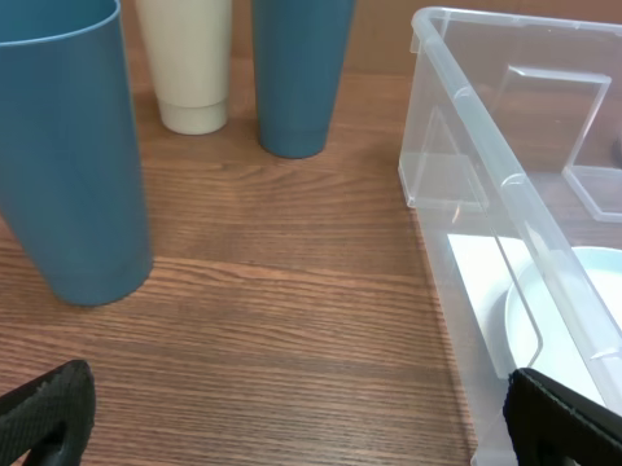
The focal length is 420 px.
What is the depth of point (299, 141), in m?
0.394
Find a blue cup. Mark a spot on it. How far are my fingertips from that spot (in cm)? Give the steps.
Where the fingertips would meet: pixel (299, 382), depth ≈ 9.5 cm
Blue cup: pixel (299, 26), depth ≈ 31.7 cm
Ahead = object depth − fingertip depth = 31.7 − 9.5 = 22.2 cm
Right of the fingertips ≈ -0.2 cm
Down from the fingertips ≈ -19.1 cm
Distance = √(ahead² + right² + down²) = √(22.2² + (-0.2)² + (-19.1)²) = 29.3 cm
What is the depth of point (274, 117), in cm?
38.0
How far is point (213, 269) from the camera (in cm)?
29.6
